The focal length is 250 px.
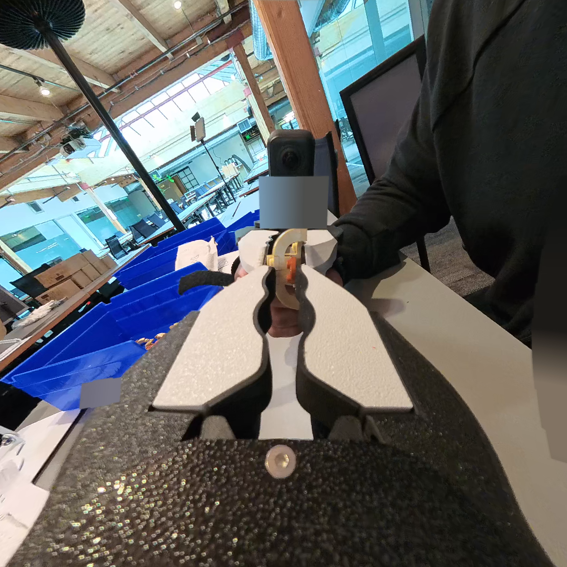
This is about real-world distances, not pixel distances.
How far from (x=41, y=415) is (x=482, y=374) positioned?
69.2cm

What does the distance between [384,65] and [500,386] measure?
2.762 feet

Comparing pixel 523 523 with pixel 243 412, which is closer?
pixel 523 523

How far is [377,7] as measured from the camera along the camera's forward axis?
3.670 m

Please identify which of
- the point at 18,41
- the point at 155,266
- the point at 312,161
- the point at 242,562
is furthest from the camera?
the point at 18,41

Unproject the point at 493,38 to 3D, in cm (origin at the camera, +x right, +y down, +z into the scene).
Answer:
(17.5, -20.4, 21.6)

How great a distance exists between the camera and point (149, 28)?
395.8 centimetres

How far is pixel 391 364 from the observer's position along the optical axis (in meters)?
0.073

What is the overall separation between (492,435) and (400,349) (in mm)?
156

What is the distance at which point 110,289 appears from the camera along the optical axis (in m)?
2.287

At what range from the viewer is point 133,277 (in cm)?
71.7

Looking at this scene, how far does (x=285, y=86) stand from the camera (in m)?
1.486

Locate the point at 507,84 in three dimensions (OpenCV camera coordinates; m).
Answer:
(0.184, -0.163, 0.212)

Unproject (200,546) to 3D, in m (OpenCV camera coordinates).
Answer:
(-0.013, 0.041, 0.038)

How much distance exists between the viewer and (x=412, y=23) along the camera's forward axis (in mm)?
2256

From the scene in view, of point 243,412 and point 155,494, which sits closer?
point 155,494

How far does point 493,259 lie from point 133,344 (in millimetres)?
436

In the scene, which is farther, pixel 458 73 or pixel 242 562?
pixel 458 73

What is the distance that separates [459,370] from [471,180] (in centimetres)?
20.4

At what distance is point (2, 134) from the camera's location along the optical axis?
15.394 feet

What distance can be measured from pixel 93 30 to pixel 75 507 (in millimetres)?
5847

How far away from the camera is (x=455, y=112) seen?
26.9 centimetres

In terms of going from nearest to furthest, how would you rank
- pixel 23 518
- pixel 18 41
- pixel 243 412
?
1. pixel 243 412
2. pixel 23 518
3. pixel 18 41
